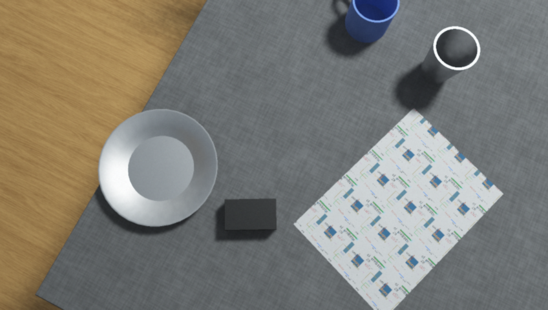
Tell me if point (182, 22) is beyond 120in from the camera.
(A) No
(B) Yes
A
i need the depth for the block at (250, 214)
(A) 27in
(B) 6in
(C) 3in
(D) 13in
A
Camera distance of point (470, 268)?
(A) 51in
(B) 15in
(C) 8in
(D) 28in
D
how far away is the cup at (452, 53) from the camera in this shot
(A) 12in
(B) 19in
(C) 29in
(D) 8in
C
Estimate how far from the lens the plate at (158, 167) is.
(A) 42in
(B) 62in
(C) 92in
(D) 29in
D
